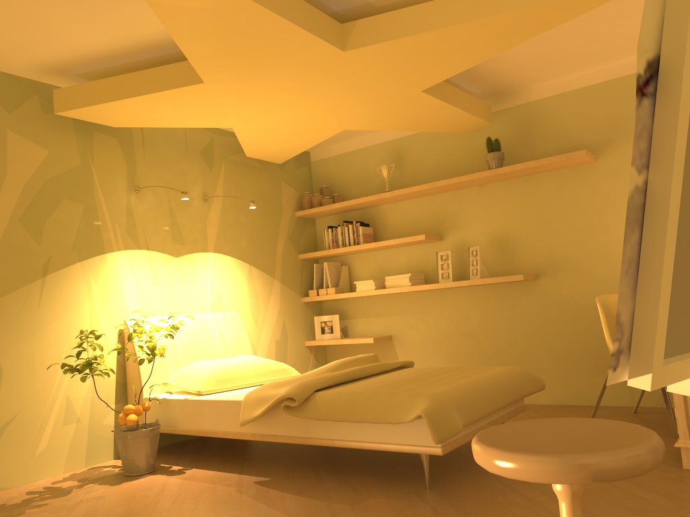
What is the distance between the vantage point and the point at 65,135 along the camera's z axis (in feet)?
12.5

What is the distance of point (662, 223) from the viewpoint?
19.9 inches

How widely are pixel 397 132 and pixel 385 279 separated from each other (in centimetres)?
131

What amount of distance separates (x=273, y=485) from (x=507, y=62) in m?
3.05

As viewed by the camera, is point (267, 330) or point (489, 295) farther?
point (267, 330)

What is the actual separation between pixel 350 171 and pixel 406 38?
2.61 metres

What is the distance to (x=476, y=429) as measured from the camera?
286cm

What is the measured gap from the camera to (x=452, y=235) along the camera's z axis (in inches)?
195

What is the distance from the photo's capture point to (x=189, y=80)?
3.37 m

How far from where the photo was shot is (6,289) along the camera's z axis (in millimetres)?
3412

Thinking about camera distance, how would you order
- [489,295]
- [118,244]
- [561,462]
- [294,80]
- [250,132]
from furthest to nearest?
[489,295] → [250,132] → [118,244] → [294,80] → [561,462]

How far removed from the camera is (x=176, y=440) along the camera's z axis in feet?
13.8

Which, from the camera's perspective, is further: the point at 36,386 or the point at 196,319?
the point at 196,319

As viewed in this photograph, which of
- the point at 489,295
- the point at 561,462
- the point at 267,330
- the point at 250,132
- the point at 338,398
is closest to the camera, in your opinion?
the point at 561,462

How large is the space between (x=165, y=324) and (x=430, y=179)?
2.46 meters

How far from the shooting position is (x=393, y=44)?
3.05 m

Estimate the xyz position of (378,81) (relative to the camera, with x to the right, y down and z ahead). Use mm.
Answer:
(197, -1048, 3526)

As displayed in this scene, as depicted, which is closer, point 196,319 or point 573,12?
point 573,12

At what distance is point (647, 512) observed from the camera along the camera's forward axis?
7.14 feet

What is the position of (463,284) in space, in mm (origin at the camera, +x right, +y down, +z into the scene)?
(902, 198, 4559)

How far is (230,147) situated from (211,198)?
0.52 meters

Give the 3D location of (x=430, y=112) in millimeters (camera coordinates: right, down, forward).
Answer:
(596, -1024, 4175)

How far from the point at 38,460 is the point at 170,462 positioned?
0.74 metres
